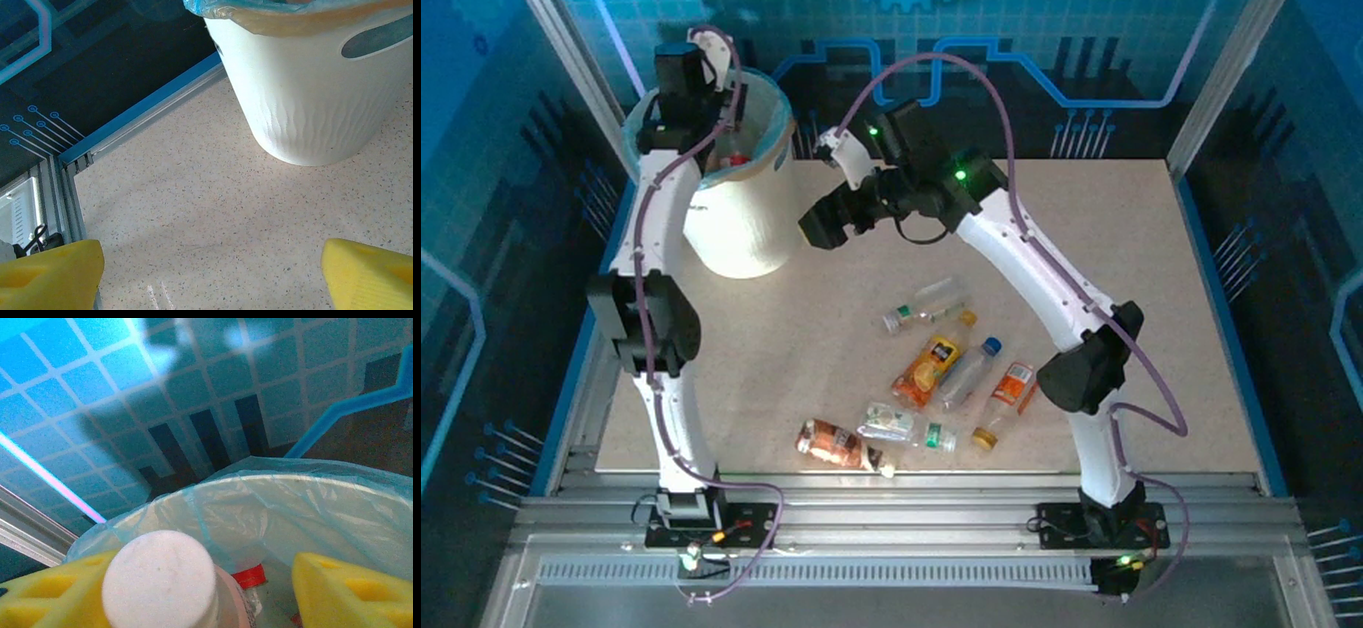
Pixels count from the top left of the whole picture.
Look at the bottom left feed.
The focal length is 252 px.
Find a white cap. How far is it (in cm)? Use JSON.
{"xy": [159, 580], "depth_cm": 6.5}
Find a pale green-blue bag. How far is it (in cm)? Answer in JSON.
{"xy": [271, 505], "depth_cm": 14.0}
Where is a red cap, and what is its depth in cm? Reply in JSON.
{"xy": [248, 576], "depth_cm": 19.0}
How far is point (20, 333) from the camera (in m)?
0.179
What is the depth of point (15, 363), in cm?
19.4
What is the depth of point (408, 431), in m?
0.246
